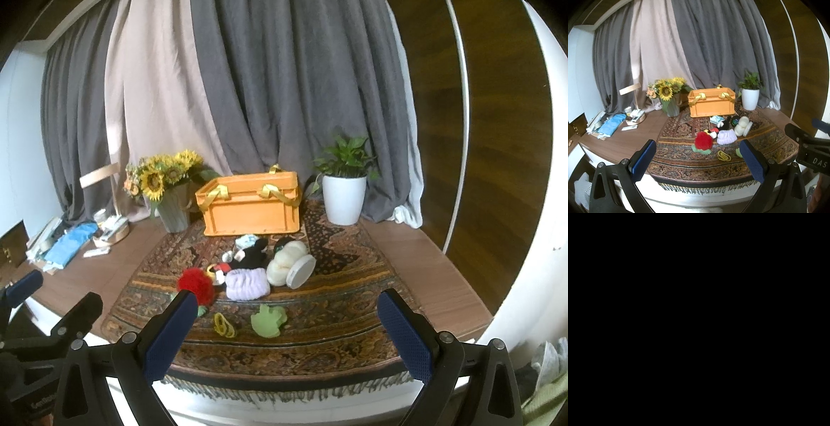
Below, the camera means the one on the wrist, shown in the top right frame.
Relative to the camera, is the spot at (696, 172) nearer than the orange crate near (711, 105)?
Yes
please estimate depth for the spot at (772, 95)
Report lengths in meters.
0.606 m
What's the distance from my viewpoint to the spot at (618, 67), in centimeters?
63.0 cm
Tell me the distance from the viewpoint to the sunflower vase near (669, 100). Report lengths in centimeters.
57.5 cm
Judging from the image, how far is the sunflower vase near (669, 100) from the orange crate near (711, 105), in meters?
0.254 m
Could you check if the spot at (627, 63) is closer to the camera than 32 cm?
No
